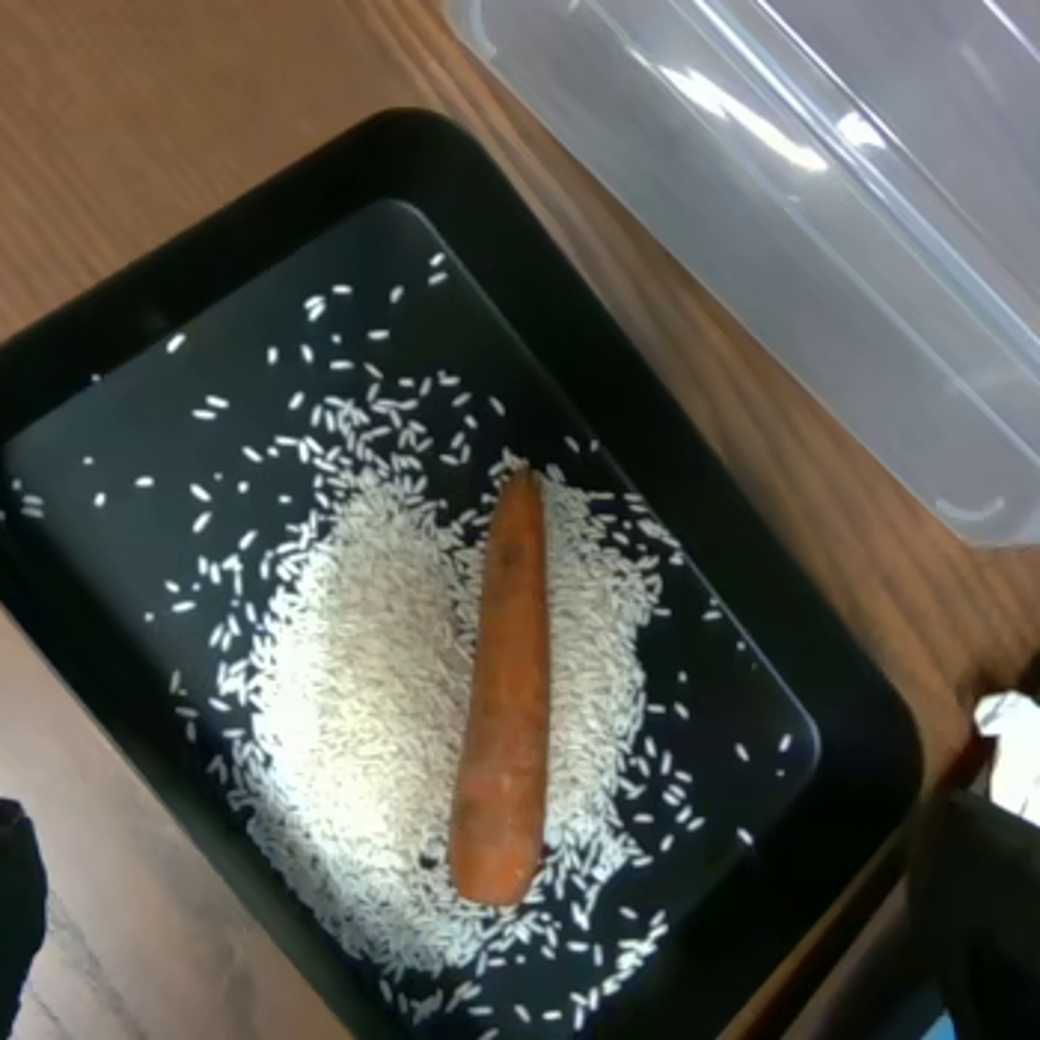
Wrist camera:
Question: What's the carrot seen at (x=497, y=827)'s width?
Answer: 2.2cm

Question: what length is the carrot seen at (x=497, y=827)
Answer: 12.6cm

